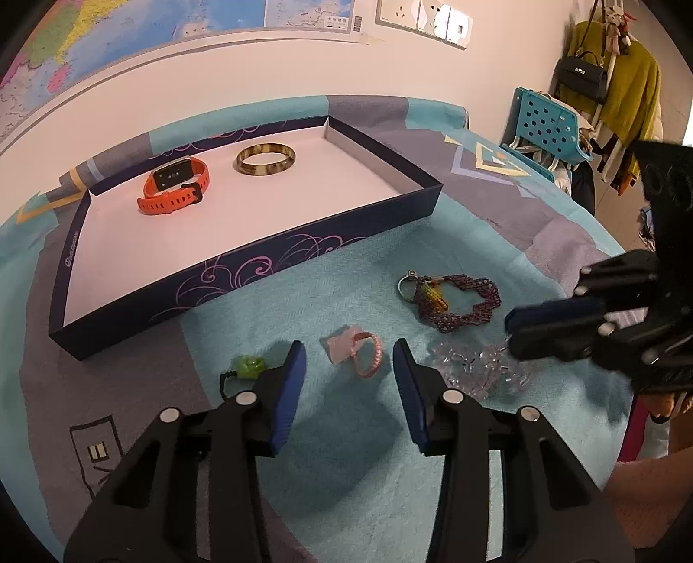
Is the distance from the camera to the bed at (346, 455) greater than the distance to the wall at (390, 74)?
Nope

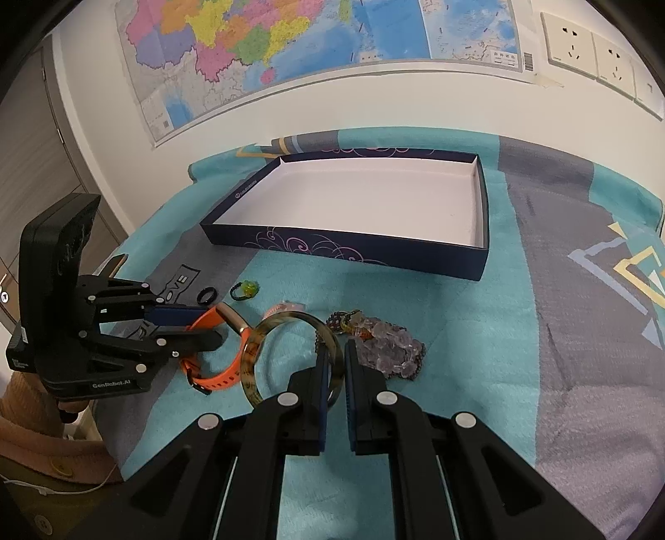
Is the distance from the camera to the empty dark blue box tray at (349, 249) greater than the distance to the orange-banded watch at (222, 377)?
Yep

